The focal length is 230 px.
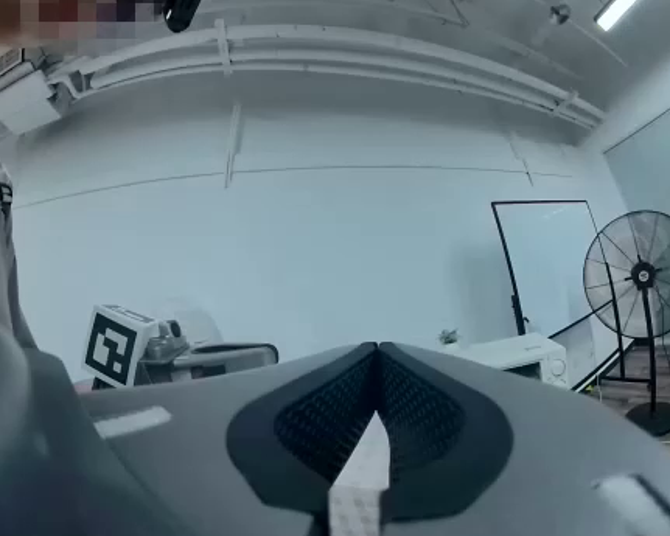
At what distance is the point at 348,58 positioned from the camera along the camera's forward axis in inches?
44.09

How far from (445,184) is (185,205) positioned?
175.6 centimetres

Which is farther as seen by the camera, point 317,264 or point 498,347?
point 317,264

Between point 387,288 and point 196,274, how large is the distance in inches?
43.05

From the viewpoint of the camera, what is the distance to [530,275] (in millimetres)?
1093

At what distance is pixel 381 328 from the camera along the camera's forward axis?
1314mm

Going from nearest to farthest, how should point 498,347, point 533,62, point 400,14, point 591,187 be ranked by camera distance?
1. point 498,347
2. point 400,14
3. point 533,62
4. point 591,187

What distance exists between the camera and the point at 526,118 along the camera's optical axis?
69.93 inches

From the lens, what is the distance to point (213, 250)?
1.329 m

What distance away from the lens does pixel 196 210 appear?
1.358 meters

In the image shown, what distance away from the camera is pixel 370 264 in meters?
1.372

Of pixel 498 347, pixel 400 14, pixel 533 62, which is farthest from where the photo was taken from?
pixel 533 62

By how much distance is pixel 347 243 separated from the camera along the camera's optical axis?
1.386m

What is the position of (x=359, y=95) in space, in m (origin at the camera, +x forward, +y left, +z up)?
(1.607, -0.156, 1.399)

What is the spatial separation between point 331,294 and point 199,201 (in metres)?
0.987

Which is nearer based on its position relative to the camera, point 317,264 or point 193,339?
point 193,339

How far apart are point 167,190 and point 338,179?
1.124 meters

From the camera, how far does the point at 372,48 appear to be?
1.099m

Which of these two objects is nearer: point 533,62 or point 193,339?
point 193,339

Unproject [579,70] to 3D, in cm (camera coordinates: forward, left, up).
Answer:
(126.6, -288.1, 233.6)

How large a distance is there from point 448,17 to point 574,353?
2928 mm

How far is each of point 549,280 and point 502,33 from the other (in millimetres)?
2503

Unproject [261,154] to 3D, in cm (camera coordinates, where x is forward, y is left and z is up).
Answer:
(144.6, 50.5, 72.9)
